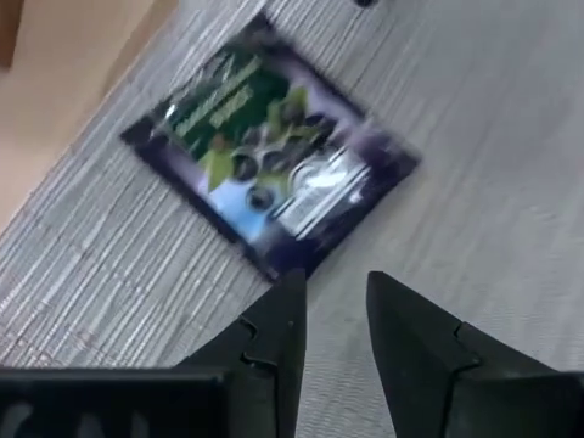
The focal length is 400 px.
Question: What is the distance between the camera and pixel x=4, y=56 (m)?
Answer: Approximately 0.137 m.

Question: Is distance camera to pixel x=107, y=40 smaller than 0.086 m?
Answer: No

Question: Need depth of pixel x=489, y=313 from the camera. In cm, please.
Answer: Depth: 13.1 cm.

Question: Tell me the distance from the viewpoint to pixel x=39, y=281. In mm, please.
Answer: Depth: 126 mm.

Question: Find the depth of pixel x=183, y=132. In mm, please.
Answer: It's roughly 136 mm from the lens.

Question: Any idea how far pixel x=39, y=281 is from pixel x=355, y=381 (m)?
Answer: Close to 0.105 m.

